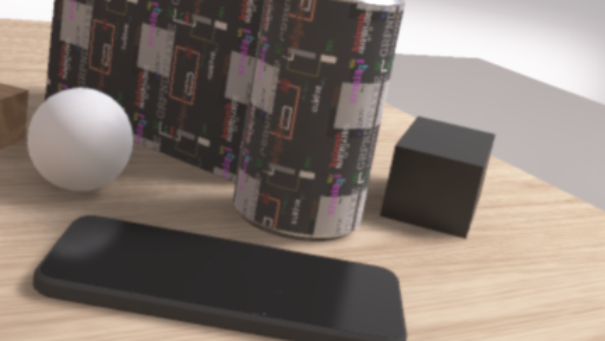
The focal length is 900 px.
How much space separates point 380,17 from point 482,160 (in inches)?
4.44

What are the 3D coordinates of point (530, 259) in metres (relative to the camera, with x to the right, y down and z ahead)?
(0.117, 0.046, 0.466)

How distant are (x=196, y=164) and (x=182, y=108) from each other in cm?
3.3

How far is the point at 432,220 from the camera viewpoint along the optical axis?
479mm

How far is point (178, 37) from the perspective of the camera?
50.2cm

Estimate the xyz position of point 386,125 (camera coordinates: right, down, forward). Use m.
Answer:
(0.063, -0.034, 0.678)

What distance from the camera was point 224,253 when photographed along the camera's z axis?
0.386 metres

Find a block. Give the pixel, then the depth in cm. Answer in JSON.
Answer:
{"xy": [438, 176], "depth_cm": 47.3}

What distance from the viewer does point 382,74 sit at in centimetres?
42.0

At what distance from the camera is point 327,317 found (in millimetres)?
347

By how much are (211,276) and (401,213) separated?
0.496 ft

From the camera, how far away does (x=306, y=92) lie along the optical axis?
16.13 inches

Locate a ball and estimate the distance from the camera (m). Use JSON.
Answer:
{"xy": [80, 140], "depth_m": 0.418}

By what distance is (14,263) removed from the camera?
361mm

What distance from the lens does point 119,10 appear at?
1.718ft
